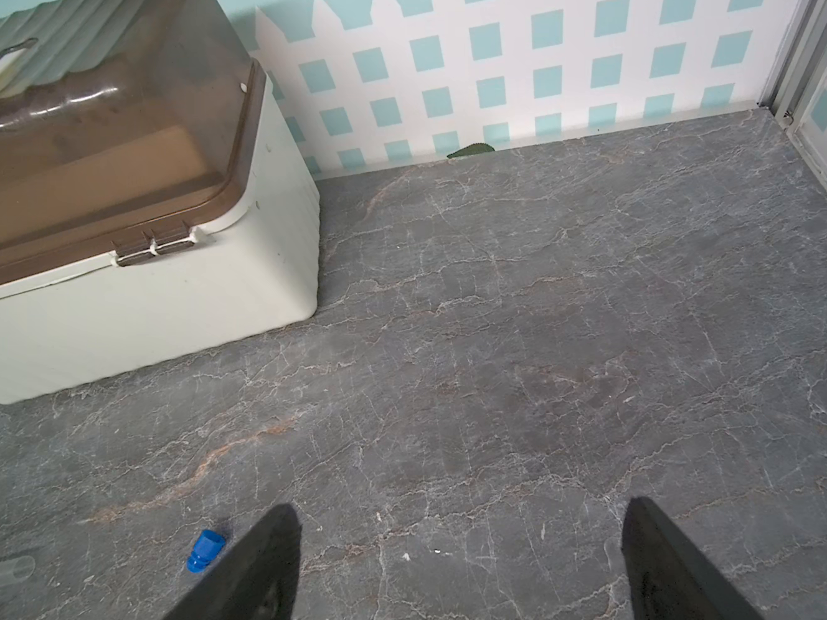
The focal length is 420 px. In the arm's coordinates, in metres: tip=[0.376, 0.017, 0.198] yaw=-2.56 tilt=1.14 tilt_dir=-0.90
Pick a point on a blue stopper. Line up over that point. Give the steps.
Blue stopper: at (210, 542)
Going straight down, the gripper lands at: (519, 608)
Gap right in the image ≈ -0.204 m
Gap up in the image ≈ 0.034 m
Image right, in the arm's axes = (cos(yaw), sin(yaw)) = (cos(-2.56), sin(-2.56)) = (-0.836, -0.549)
Image up, in the arm's axes = (-sin(yaw), cos(yaw)) = (0.549, -0.836)
Move = gap right * image right + gap up * image up = -0.204 * (-0.836, -0.549) + 0.034 * (0.549, -0.836) = (0.189, 0.084) m
Goal = tip + move = (0.376, 0.017) + (0.189, 0.084) = (0.565, 0.101) m
Distance to move = sqrt(0.189^2 + 0.084^2) = 0.207 m
Lined up to begin with (within 0.02 m)? 0.207 >= 0.02, so no
